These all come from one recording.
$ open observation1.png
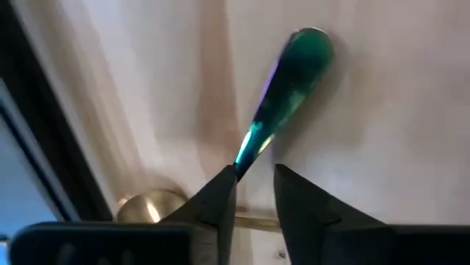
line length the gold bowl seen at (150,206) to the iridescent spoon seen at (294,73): 98 mm
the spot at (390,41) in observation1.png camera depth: 71 mm
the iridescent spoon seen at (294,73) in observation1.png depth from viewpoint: 78 mm
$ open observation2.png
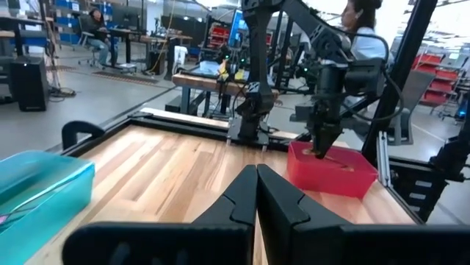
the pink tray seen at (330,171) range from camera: 508 mm
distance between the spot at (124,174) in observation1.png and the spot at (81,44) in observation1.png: 66 mm
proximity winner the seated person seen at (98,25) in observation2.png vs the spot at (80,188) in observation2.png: the spot at (80,188) in observation2.png
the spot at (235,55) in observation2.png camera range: 1683 mm
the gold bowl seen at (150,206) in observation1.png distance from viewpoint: 124 mm
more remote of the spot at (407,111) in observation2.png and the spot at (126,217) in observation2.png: the spot at (407,111) in observation2.png
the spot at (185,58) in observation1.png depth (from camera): 88 mm
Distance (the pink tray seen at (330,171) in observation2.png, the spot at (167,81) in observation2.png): 5376 mm
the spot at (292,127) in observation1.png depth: 92 mm
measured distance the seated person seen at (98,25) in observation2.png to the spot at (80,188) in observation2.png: 5641 mm
